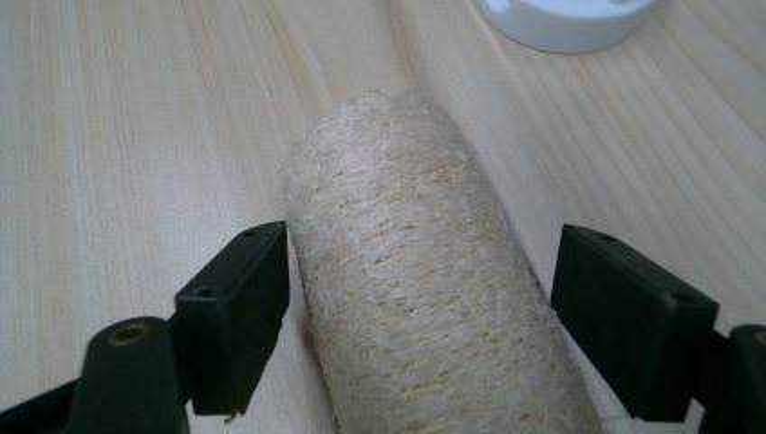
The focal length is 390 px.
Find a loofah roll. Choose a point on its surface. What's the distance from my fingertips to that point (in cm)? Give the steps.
Where the fingertips would meet: at (413, 247), depth ≈ 11.2 cm
Loofah roll: at (445, 358), depth ≈ 6.2 cm
Forward = object depth - fingertip depth = 6.2 - 11.2 = -5.0 cm
Right of the fingertips ≈ 0.1 cm
Down from the fingertips ≈ 1.4 cm
Straight-line distance = √(forward² + right² + down²) = √((-5.0)² + 0.1² + 1.4²) = 5.2 cm
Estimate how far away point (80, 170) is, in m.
0.129
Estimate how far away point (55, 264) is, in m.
0.119
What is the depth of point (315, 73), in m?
0.139
